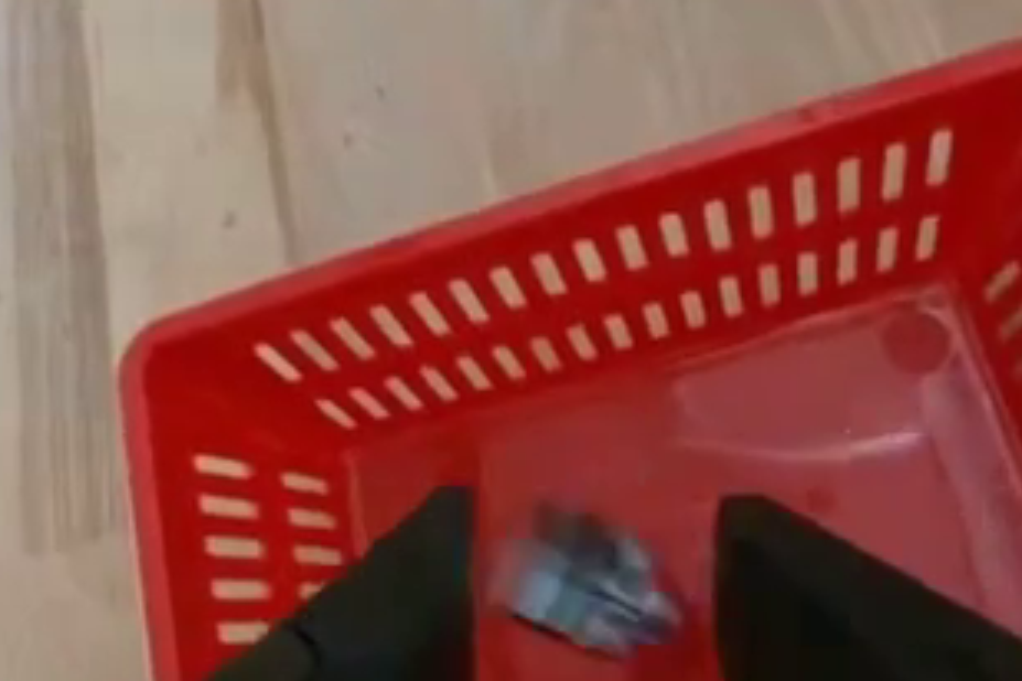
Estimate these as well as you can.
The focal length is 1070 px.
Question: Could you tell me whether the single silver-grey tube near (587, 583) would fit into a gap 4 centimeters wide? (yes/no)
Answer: yes

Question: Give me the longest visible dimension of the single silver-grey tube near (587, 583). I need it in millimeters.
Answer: close to 32 millimeters

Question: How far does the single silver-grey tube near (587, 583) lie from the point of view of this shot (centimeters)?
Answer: Close to 19.0 centimeters.

